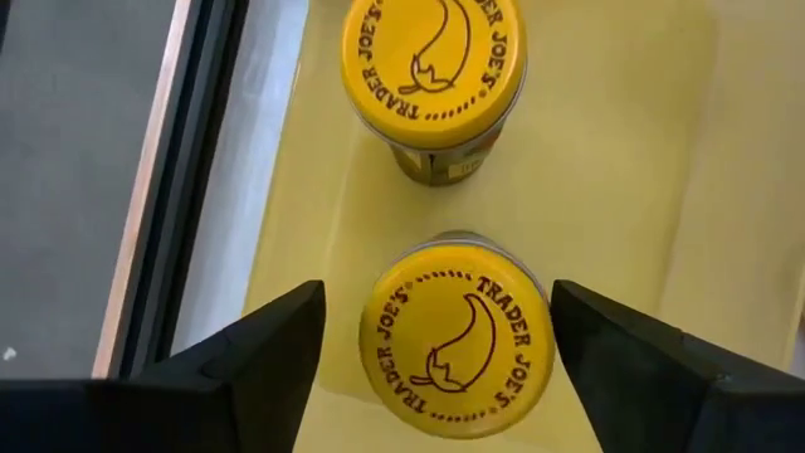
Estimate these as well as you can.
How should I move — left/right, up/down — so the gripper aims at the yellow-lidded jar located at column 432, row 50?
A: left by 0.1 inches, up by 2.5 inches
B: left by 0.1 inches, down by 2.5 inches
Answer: A: left by 0.1 inches, up by 2.5 inches
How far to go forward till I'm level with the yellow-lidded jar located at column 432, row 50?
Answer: 0.6 inches
